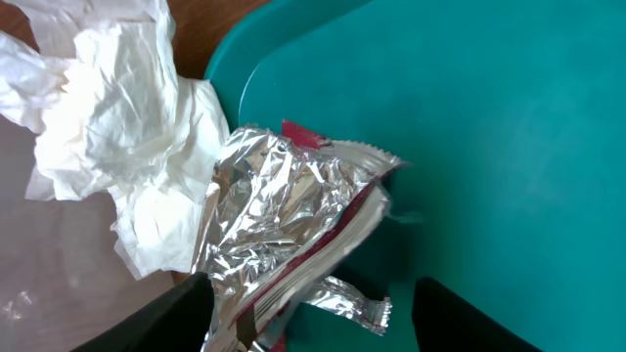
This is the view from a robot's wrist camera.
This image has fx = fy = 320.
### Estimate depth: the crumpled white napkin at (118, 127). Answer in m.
Approximately 0.132 metres.

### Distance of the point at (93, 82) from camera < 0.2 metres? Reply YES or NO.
YES.

